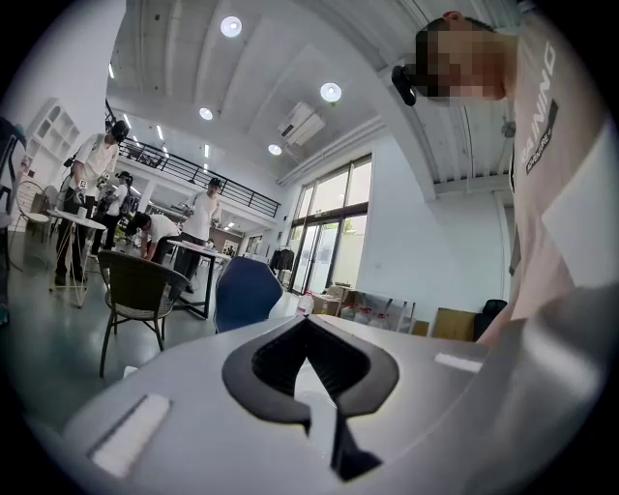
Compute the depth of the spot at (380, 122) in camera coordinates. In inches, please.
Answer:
112.8 in
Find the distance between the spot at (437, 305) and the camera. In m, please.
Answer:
1.585 m
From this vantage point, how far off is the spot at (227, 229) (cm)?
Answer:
659.4 cm
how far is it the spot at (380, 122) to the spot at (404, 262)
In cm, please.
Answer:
355.5 cm
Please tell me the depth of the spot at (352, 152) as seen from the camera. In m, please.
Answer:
3.852 m
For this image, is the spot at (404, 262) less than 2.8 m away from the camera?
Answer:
Yes
